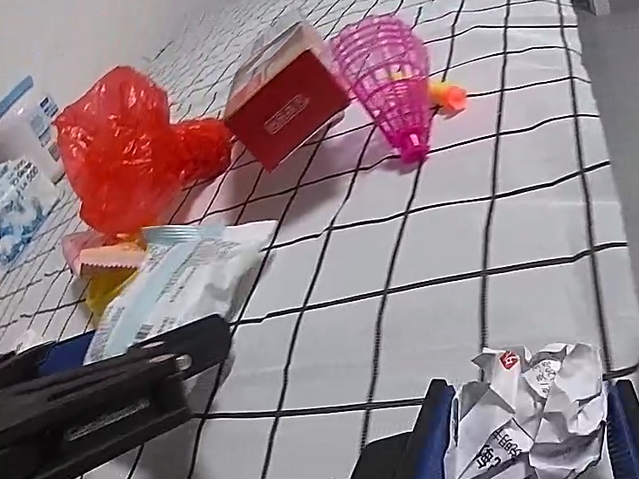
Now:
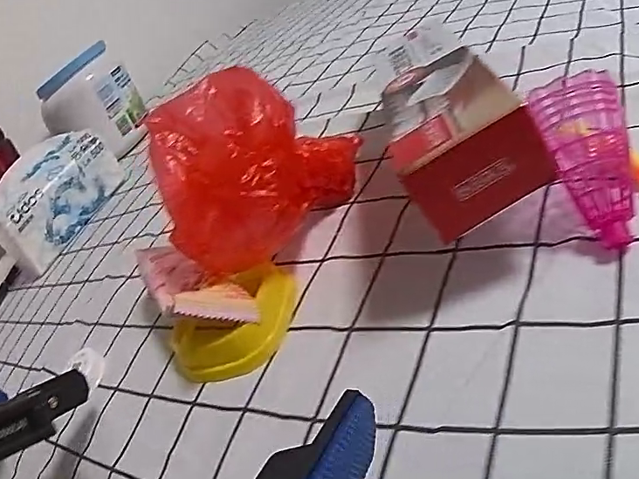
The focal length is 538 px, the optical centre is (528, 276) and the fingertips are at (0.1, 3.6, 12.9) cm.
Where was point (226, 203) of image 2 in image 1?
[115, 174]
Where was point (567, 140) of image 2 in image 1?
[360, 74]
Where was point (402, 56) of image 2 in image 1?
[262, 40]
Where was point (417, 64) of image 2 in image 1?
[267, 43]
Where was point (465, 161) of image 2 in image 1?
[269, 102]
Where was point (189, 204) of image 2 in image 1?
[89, 181]
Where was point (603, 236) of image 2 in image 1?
[403, 151]
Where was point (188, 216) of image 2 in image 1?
[89, 191]
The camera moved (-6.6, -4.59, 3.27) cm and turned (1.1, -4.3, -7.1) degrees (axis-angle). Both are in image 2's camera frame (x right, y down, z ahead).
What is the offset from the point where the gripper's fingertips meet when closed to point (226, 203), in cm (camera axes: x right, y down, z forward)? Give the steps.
In image 1: (115, 174)
Lens distortion: too large to triangulate
Depth by eye ~ 20.7 cm
Right of the camera ~ -13.2 cm
Down from the camera ~ -3.2 cm
Offset = (right, down, depth) - fingertips = (-13.2, -3.2, 20.7) - (0.1, 3.6, 12.9) = (-13.3, -6.8, 7.8) cm
Would the fingertips close on that exact spot? no
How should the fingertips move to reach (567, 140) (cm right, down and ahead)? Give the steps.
In image 1: (360, 74)
Lens distortion: too large to triangulate
Depth by eye ~ 20.5 cm
Right of the camera = (x - centre x) * depth / focal length = (567 - 528) * 20.5 / 538 = 1.5 cm
Down from the camera = (y - centre y) * depth / focal length = (140 - 276) * 20.5 / 538 = -5.2 cm
Offset = (right, down, depth) - fingertips = (1.5, -5.2, 20.5) - (0.1, 3.6, 12.9) = (1.4, -8.8, 7.6) cm
Would the fingertips close on that exact spot? no
